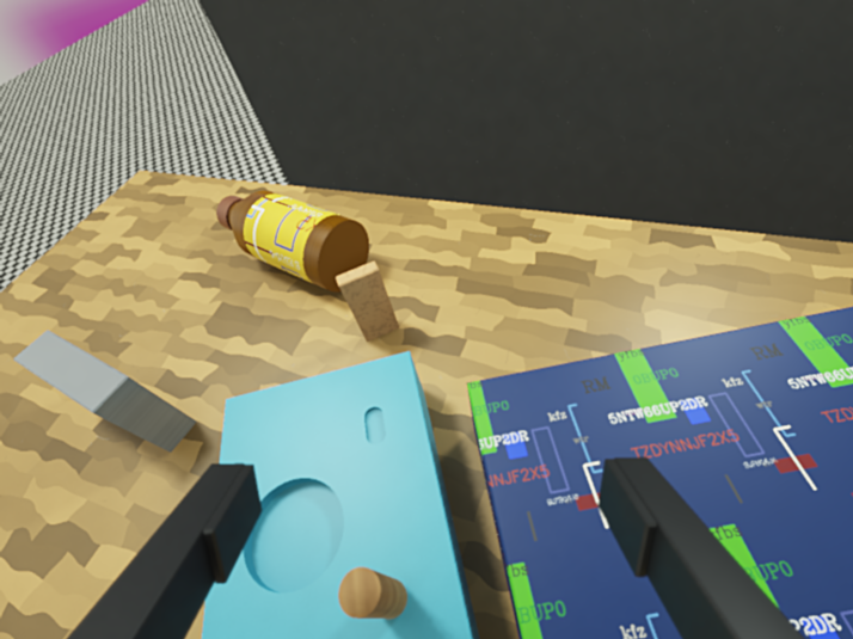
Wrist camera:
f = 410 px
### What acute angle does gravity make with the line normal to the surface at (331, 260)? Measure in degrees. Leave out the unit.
90

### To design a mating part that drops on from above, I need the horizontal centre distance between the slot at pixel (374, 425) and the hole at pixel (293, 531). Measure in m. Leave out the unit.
0.058

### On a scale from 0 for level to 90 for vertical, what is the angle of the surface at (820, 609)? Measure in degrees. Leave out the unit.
0

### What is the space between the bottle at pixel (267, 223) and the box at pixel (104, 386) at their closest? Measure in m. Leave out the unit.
0.120

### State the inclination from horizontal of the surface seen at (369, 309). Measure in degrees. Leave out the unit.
90

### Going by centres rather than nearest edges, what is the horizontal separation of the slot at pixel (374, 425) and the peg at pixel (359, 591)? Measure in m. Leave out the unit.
0.073

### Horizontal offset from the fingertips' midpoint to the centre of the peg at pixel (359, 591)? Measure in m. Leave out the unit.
0.035

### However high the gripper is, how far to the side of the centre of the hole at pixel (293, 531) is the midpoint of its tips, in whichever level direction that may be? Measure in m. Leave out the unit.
0.074

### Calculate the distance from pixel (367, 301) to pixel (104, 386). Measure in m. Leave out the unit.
0.150

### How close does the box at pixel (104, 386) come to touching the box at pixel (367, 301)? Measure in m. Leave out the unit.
0.124

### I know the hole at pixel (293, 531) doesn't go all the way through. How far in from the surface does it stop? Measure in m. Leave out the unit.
0.008

